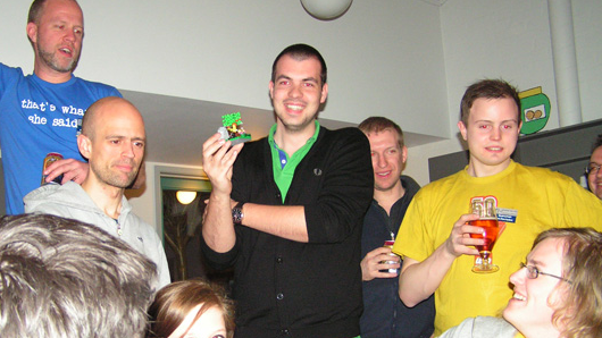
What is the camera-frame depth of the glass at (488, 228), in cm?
185.0
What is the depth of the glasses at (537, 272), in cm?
165.0
